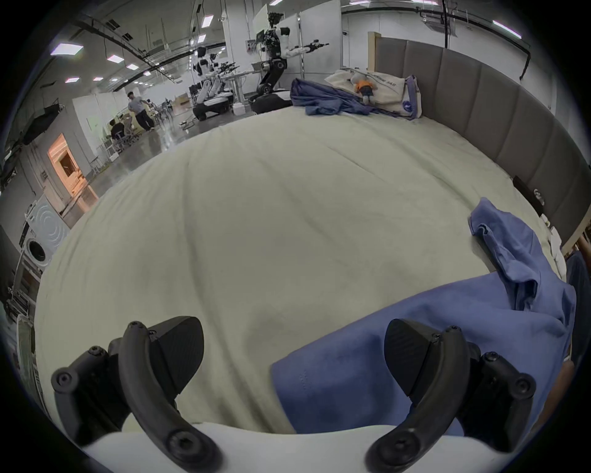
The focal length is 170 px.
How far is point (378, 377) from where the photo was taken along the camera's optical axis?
0.284 ft

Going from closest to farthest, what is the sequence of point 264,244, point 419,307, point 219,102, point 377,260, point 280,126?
1. point 419,307
2. point 377,260
3. point 264,244
4. point 280,126
5. point 219,102

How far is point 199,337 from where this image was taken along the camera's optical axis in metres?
0.082

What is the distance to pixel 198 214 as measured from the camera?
202 millimetres

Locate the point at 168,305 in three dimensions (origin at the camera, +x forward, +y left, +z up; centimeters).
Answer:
(13.1, 12.2, -6.5)

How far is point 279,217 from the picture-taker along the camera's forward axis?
18.7 cm

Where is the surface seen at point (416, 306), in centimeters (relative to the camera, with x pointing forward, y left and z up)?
(11.2, -9.7, -5.6)

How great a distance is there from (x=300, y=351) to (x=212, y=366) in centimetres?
6.9

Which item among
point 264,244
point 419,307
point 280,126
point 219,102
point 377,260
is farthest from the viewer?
point 219,102

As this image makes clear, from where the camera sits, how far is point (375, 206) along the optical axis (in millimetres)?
187

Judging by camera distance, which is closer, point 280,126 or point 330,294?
point 330,294

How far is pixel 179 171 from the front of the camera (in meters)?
0.290

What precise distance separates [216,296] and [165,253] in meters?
0.094

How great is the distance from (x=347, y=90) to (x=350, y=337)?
0.686 m

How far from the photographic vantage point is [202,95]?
2.287 m

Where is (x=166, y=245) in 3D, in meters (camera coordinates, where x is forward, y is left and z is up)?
(0.176, 0.157, -0.010)

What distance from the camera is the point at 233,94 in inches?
117.21

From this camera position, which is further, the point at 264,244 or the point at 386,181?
the point at 386,181

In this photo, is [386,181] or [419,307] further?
[386,181]

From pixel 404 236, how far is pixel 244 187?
20.5 centimetres

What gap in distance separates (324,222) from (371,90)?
589mm

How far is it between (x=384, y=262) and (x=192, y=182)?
303 mm

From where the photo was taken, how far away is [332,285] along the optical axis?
137 mm
